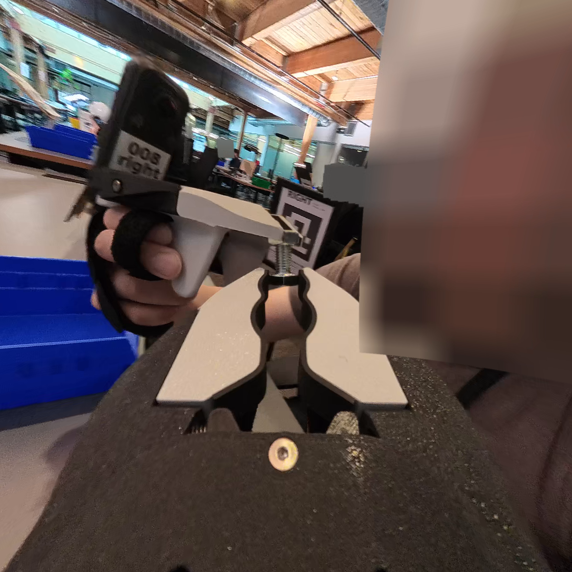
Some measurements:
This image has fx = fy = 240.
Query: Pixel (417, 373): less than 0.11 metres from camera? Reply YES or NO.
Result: YES
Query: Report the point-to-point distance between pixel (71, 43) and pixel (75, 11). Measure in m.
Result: 1.25 metres
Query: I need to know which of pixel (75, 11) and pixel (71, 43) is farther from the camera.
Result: pixel (71, 43)
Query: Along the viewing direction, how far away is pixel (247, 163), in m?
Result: 4.72 metres
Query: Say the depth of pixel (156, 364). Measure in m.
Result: 0.07 metres
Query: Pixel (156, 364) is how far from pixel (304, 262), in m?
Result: 0.76 metres
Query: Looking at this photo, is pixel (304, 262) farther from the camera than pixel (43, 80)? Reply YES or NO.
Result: NO
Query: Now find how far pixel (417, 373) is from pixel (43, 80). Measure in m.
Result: 7.74 metres
